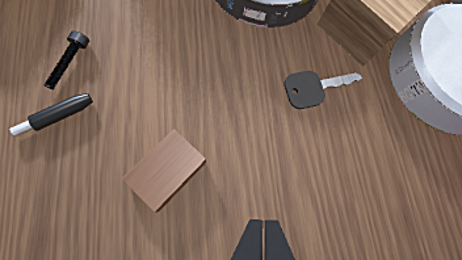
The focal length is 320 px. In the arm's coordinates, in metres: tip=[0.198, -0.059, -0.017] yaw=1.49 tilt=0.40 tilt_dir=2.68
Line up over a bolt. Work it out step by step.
Bolt: at (68, 55)
Going straight down, the gripper lands at: (253, 223)
Gap right in the picture ≈ -0.115 m
Gap up in the picture ≈ 0.092 m
Picture right, in the arm's axes = (cos(yaw), sin(yaw)) = (cos(1.49), sin(1.49)) = (0.081, 0.997)
Picture up, in the arm's axes = (-sin(yaw), cos(yaw)) = (-0.997, 0.081)
Move = gap right · picture right + gap up · picture up = -0.115 · (0.081, 0.997) + 0.092 · (-0.997, 0.081) = (-0.101, -0.107) m
New position = tip + move = (0.198, -0.059) + (-0.101, -0.107) = (0.097, -0.166) m
Distance to move = √((-0.101)² + (-0.107)²) = 0.147 m
Lined up before the move (within 0.02 m)? 0.147 ≥ 0.02, so no
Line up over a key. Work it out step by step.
Key: at (313, 87)
Going straight down, the gripper lands at: (253, 223)
Gap right in the picture ≈ 0.037 m
Gap up in the picture ≈ 0.085 m
Picture right, in the arm's axes = (cos(yaw), sin(yaw)) = (cos(1.49), sin(1.49)) = (0.081, 0.997)
Picture up, in the arm's axes = (-sin(yaw), cos(yaw)) = (-0.997, 0.081)
Move = gap right · picture right + gap up · picture up = 0.037 · (0.081, 0.997) + 0.085 · (-0.997, 0.081) = (-0.082, 0.044) m
New position = tip + move = (0.198, -0.059) + (-0.082, 0.044) = (0.116, -0.015) m
Distance to move = √((-0.082)² + 0.044²) = 0.093 m
Lined up before the move (within 0.02 m)? 0.093 ≥ 0.02, so no
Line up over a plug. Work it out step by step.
Plug: at (53, 114)
Going straight down, the gripper lands at: (253, 223)
Gap right in the picture ≈ -0.115 m
Gap up in the picture ≈ 0.054 m
Picture right, in the arm's axes = (cos(yaw), sin(yaw)) = (cos(1.49), sin(1.49)) = (0.081, 0.997)
Picture up, in the arm's axes = (-sin(yaw), cos(yaw)) = (-0.997, 0.081)
Move = gap right · picture right + gap up · picture up = -0.115 · (0.081, 0.997) + 0.054 · (-0.997, 0.081) = (-0.063, -0.110) m
New position = tip + move = (0.198, -0.059) + (-0.063, -0.110) = (0.135, -0.169) m
Distance to move = √((-0.063)² + (-0.110)²) = 0.127 m
Lined up before the move (within 0.02 m)? 0.127 ≥ 0.02, so no
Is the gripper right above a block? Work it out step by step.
Block: at (164, 171)
Going straight down, the gripper lands at: (253, 223)
Gap right in the picture ≈ -0.050 m
Gap up in the picture ≈ 0.025 m
Picture right, in the arm's axes = (cos(yaw), sin(yaw)) = (cos(1.49), sin(1.49)) = (0.081, 0.997)
Picture up, in the arm's axes = (-sin(yaw), cos(yaw)) = (-0.997, 0.081)
Move = gap right · picture right + gap up · picture up = -0.050 · (0.081, 0.997) + 0.025 · (-0.997, 0.081) = (-0.029, -0.048) m
New position = tip + move = (0.198, -0.059) + (-0.029, -0.048) = (0.169, -0.107) m
Distance to move = √((-0.029)² + (-0.048)²) = 0.056 m
Lined up (within 0.02 m)? 0.056 ≥ 0.02, so no
